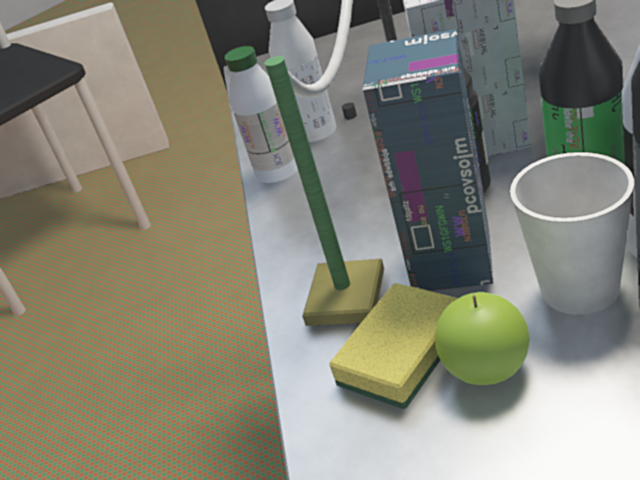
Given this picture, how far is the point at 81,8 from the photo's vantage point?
3897mm

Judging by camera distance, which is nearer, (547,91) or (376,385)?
(376,385)

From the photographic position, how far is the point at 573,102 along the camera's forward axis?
2.124 ft

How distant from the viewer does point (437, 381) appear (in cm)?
61.3

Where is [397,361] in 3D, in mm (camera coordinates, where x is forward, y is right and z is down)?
(604, 56, 87)

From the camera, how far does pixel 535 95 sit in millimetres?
905

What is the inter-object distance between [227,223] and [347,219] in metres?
1.33

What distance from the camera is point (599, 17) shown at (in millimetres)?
1015

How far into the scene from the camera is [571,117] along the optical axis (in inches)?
25.83

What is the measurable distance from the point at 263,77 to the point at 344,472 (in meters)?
0.43

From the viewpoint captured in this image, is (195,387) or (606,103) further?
(195,387)

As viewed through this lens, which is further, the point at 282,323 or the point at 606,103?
the point at 282,323

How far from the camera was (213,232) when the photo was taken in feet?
6.88

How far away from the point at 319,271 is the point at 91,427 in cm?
107.7

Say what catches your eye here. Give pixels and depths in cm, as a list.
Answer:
- bottle [581, 86]: 63.7 cm

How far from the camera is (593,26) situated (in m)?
0.63

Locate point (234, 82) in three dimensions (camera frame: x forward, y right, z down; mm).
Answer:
(841, -85, -157)

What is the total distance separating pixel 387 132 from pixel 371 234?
186mm
